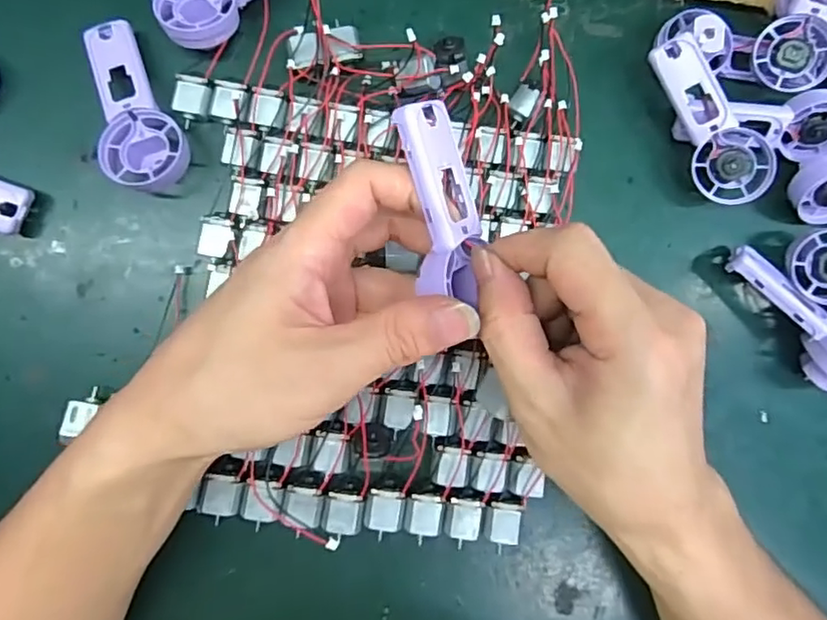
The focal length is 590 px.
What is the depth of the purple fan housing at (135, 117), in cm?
30.5
